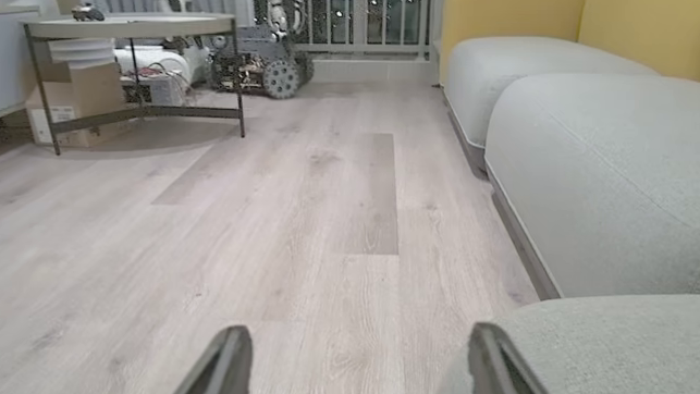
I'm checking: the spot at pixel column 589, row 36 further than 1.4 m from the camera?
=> yes
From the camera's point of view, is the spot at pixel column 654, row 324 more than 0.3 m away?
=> yes
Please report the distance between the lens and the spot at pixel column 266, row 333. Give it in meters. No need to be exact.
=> 1.0
